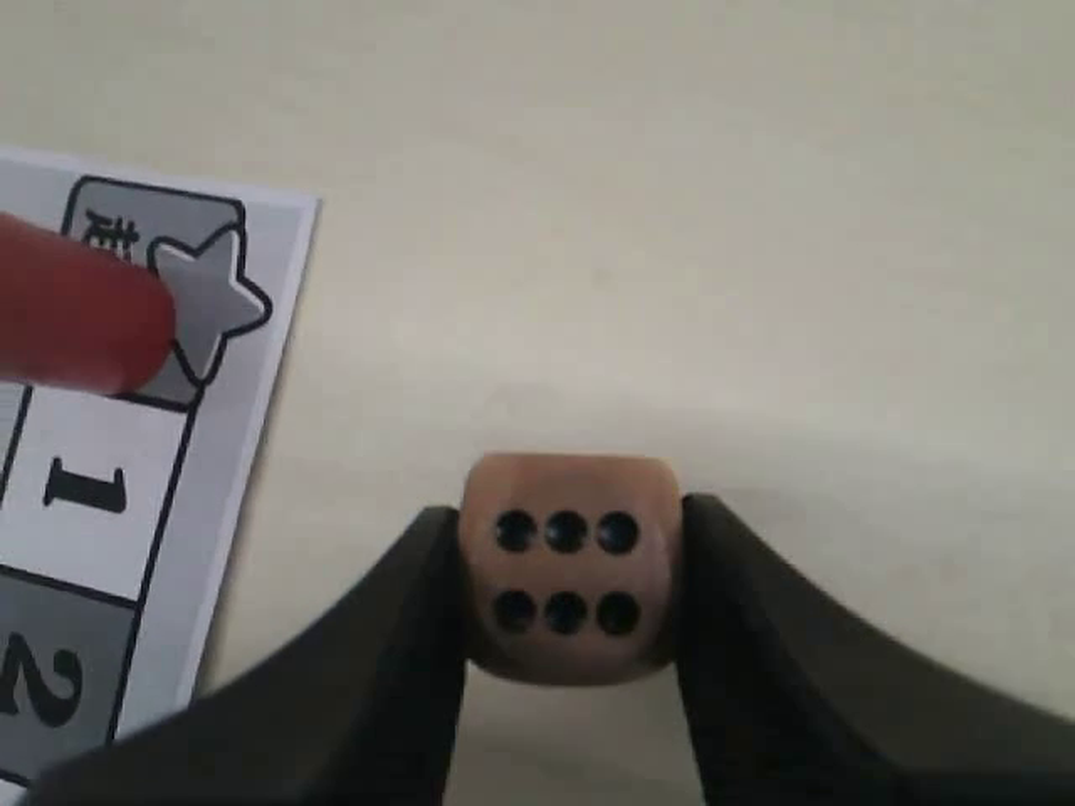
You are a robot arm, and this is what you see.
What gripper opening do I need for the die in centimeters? The die: about 2.7 cm.
